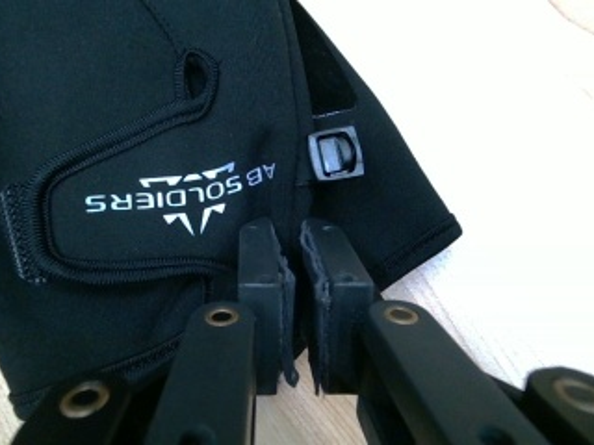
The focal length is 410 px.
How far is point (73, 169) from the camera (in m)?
0.094
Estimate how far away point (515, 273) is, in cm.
11.7
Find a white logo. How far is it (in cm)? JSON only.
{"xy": [177, 191], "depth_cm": 9.1}
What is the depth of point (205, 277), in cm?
9.4
